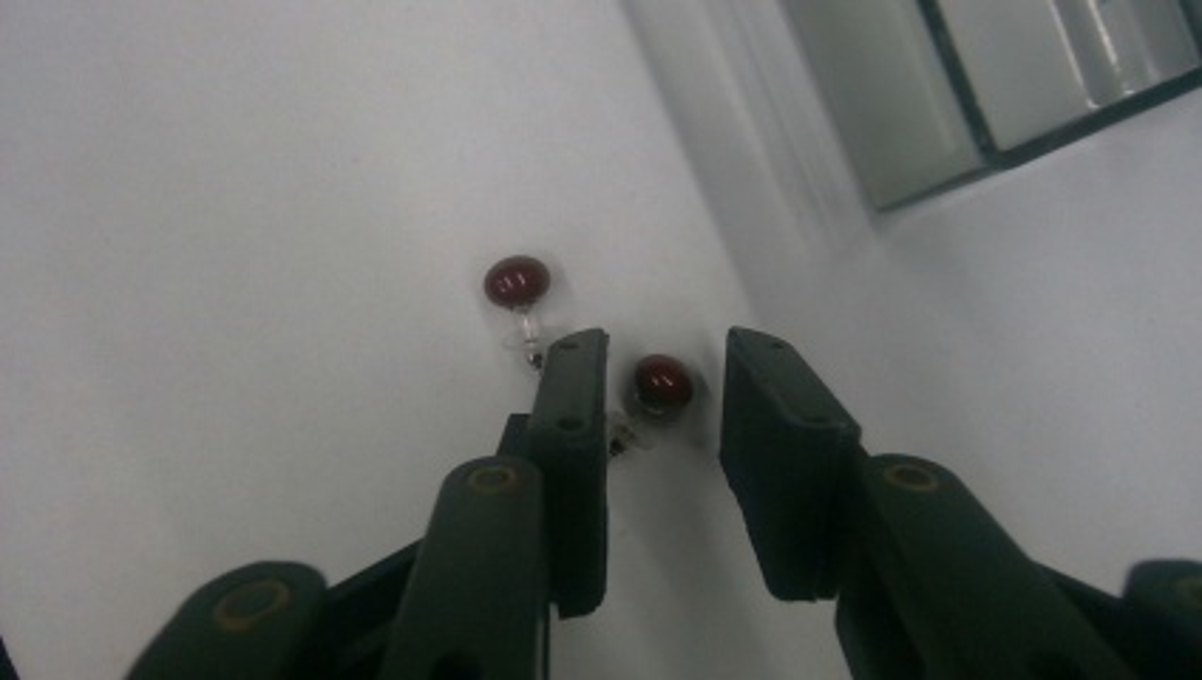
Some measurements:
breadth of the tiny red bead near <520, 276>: 1.1 cm.
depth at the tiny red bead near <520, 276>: 10.4 cm.
